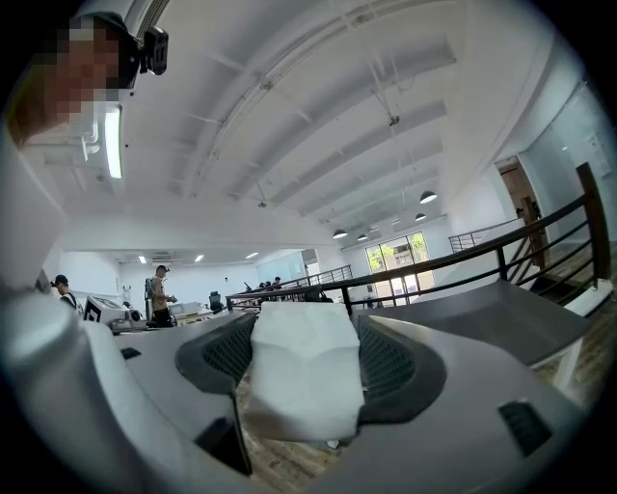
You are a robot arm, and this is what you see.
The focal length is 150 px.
[INFO] estimated depth of the surface at (400,178) (feet): 15.0
[INFO] farther item, the surface at (386,239) vs the surface at (389,164): surface at (386,239)
[INFO] the surface at (395,199) to the surface at (230,230) depth separation (feet): 7.4
[INFO] more distant: the surface at (319,110) or the surface at (379,233): surface at (379,233)
[INFO] Euclidean distance the surface at (400,178) to the surface at (389,164) (feet): 3.0
